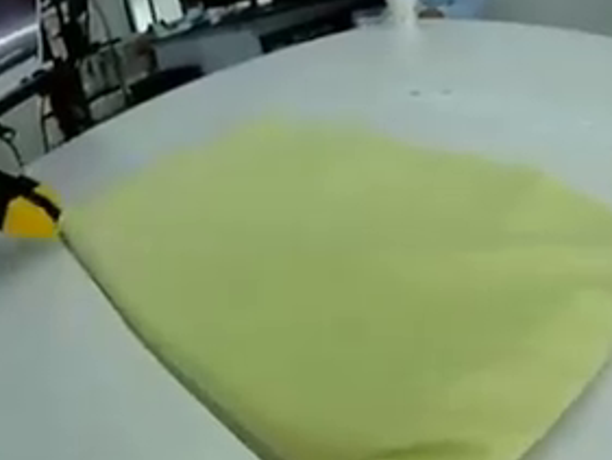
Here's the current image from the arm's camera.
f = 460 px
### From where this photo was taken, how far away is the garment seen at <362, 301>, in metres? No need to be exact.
0.19 metres.

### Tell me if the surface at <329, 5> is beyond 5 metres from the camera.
No.

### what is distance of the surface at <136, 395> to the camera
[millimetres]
179 millimetres.

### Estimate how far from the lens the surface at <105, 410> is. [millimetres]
176 millimetres.

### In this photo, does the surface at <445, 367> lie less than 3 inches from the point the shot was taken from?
No.

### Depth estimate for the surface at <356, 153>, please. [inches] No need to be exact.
13 inches.

